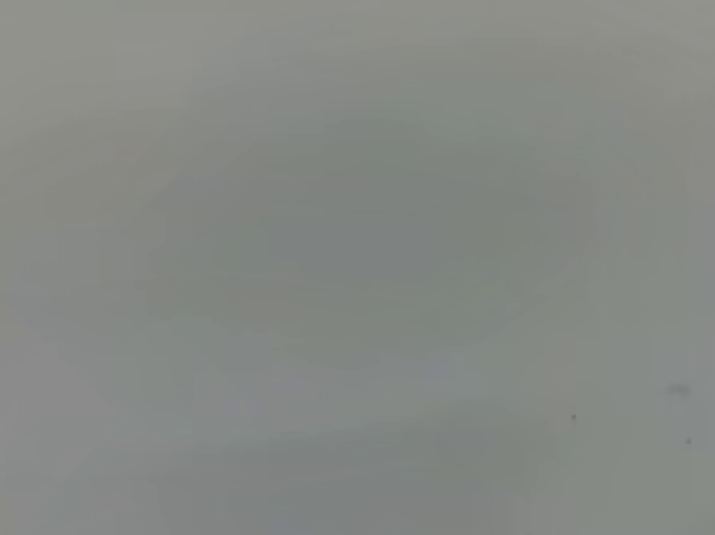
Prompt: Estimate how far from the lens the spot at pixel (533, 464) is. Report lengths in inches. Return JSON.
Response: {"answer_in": 17.4}

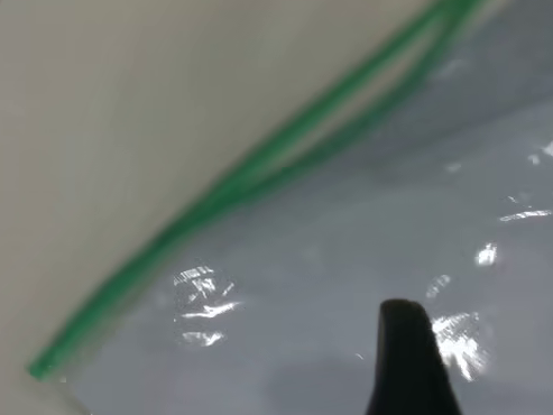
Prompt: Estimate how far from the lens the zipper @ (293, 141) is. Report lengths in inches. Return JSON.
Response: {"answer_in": 14.3}

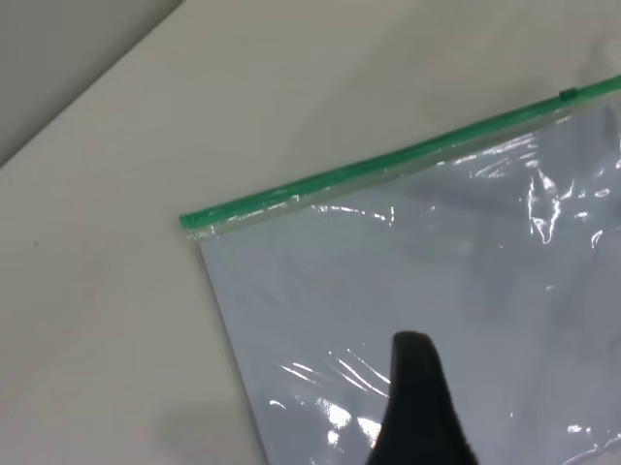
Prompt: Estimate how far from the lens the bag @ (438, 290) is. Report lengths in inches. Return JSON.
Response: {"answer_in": 15.8}

